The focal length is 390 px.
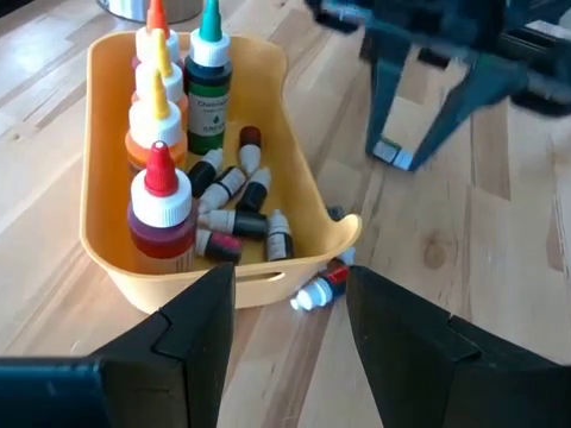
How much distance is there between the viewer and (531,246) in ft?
1.137

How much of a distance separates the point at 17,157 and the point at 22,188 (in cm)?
3.2

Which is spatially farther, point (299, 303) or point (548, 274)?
point (548, 274)

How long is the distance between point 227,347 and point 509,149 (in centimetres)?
43.8

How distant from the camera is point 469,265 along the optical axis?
31.8cm

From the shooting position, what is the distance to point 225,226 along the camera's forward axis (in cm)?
26.6

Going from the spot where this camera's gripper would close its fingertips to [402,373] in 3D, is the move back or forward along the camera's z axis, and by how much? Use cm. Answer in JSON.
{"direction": "back", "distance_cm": 3.3}

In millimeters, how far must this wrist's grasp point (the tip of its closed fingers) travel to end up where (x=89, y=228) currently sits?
114

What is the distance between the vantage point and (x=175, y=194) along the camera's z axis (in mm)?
175

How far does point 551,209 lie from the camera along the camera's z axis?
0.384m

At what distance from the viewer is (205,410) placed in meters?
0.072

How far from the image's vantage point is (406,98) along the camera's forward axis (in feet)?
1.478

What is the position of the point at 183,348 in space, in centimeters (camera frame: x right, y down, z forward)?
(-1.6, 2.1, 6.0)

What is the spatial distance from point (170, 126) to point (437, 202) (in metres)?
0.253

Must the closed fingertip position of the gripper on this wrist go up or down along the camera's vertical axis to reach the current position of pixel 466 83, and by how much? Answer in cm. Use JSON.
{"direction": "up", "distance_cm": 10.0}

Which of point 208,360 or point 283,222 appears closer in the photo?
point 208,360

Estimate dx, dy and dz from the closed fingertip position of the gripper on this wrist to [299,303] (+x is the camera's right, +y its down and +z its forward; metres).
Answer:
(0.005, 0.039, 0.146)

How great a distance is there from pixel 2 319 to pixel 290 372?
17.4cm

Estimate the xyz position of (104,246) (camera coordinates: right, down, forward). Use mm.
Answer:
(-88, 16, 181)

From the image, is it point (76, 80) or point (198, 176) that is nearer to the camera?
point (198, 176)

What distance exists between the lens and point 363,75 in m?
0.460

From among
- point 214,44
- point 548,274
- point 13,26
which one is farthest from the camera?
point 13,26

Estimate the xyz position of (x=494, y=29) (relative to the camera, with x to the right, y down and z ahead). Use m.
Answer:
(0.123, -0.110, 0.235)

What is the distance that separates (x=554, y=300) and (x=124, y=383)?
36.5 cm

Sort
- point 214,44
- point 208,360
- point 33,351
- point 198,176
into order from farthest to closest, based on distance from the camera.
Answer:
point 198,176 → point 214,44 → point 33,351 → point 208,360

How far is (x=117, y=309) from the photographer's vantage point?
234 millimetres

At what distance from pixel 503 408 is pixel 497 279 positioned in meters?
0.301
